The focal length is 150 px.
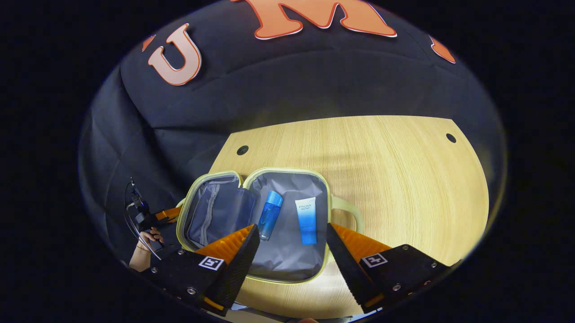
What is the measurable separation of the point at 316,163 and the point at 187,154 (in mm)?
672

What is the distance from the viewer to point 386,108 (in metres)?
0.388

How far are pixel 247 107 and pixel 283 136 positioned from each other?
7.37 inches

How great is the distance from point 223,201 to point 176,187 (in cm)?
54.6

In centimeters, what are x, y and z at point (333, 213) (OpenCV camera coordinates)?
(11.0, 13.0, 31.8)

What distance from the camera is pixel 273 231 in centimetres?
32.0

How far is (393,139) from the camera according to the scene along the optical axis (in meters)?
0.379

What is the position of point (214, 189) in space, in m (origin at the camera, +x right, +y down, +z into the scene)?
(-0.240, 0.088, 0.419)

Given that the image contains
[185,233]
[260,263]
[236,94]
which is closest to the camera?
[260,263]

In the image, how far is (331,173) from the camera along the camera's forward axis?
38.9cm

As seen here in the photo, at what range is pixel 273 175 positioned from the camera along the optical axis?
37.0 centimetres

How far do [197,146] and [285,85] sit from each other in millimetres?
578

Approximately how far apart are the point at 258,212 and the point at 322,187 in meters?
0.180

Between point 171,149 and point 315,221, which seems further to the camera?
point 171,149

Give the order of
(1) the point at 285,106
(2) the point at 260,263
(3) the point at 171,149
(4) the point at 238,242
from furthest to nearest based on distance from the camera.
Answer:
(3) the point at 171,149
(1) the point at 285,106
(2) the point at 260,263
(4) the point at 238,242

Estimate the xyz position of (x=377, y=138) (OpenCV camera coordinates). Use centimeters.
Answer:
(29.2, -10.0, 40.4)

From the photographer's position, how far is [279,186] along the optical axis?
15.24 inches

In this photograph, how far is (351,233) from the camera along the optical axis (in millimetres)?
112

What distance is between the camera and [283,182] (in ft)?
1.240

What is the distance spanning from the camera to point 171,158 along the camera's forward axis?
1.951ft

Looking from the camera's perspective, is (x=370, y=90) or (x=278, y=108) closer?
(x=370, y=90)

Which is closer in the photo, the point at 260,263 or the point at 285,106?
the point at 260,263

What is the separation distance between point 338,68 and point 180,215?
0.664 m
